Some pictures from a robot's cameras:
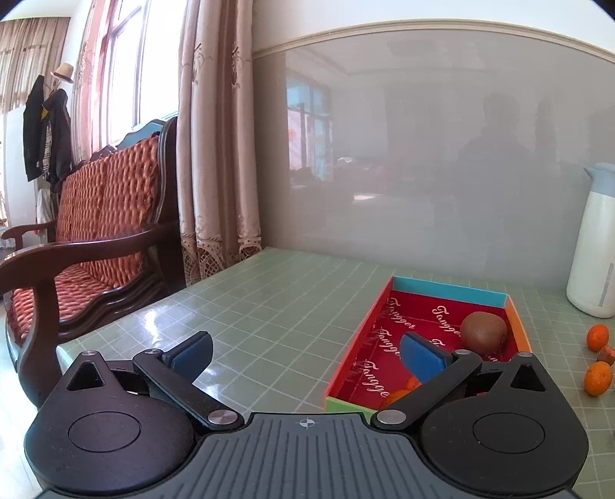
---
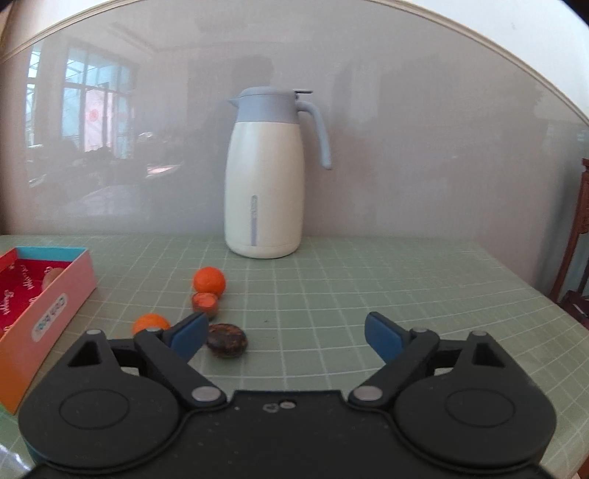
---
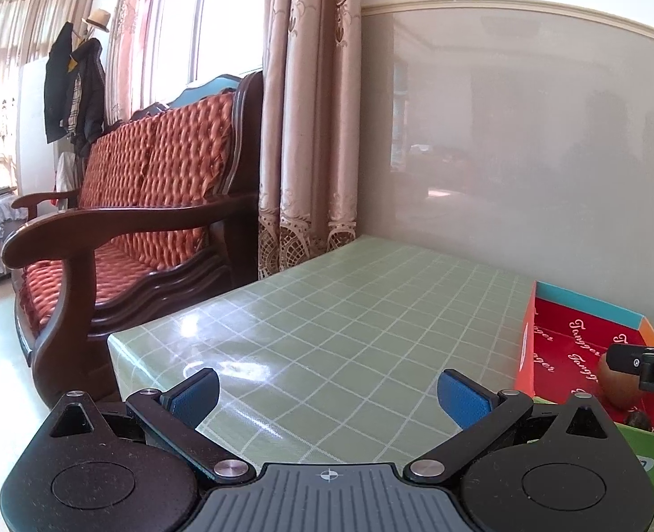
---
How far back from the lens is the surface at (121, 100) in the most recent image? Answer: around 137.3 cm
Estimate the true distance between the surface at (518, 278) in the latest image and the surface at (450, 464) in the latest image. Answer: around 53.8 cm
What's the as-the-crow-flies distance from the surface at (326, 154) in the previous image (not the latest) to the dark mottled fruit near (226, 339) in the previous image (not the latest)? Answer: around 29.8 cm
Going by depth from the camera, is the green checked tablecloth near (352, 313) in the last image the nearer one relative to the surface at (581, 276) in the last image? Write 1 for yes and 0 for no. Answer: 1
